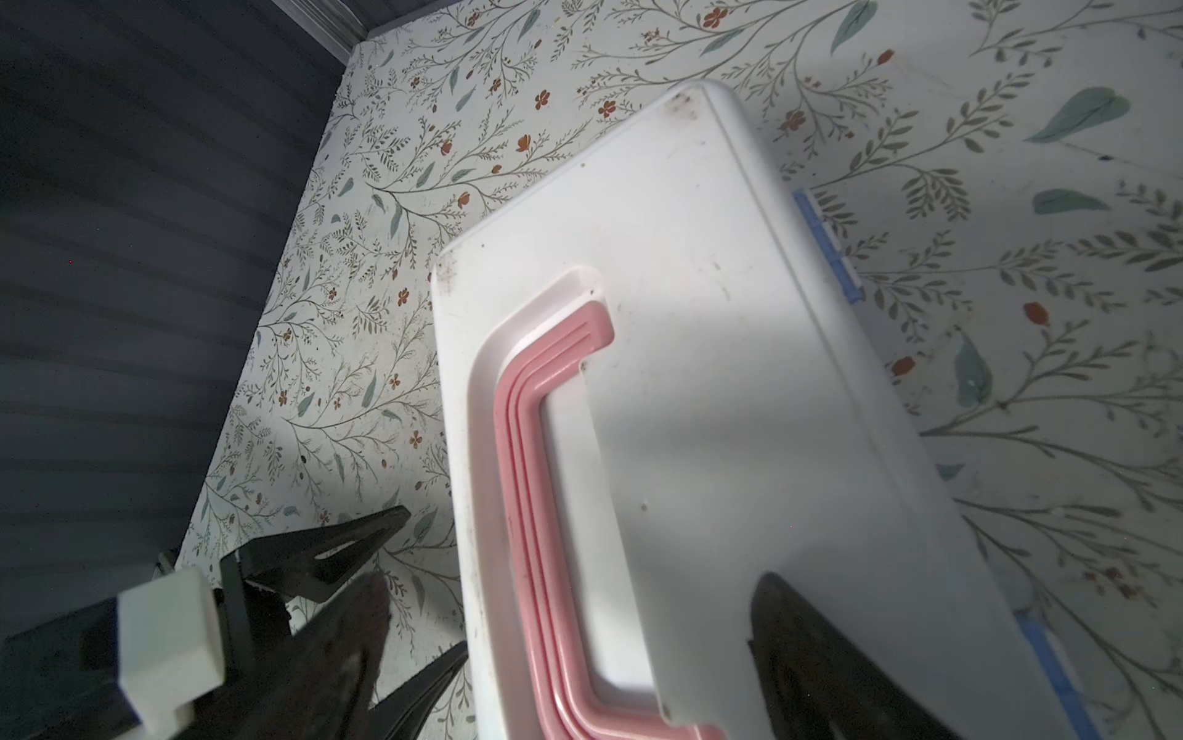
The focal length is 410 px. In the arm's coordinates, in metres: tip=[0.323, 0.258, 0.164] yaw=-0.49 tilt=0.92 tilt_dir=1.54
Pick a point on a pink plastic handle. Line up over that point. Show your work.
Pink plastic handle: at (573, 713)
Spot straight below the gripper: (622, 578)
Gap right in the image ≈ -0.016 m
Gap up in the image ≈ -0.032 m
Image right, in the arm's axes = (cos(yaw), sin(yaw)) = (cos(-0.49), sin(-0.49)) = (0.882, -0.471)
Image up, in the arm's axes = (-sin(yaw), cos(yaw)) = (0.471, 0.882)
Move = gap right × image right + gap up × image up = -0.016 × (0.882, -0.471) + (-0.032) × (0.471, 0.882) = (-0.029, -0.021) m
New position = tip + move = (0.323, 0.258) + (-0.029, -0.021) = (0.294, 0.237) m
Distance to move = √((-0.029)² + (-0.021)²) = 0.036 m
Lined up already (within 0.02 m)? 0.036 ≥ 0.02, so no
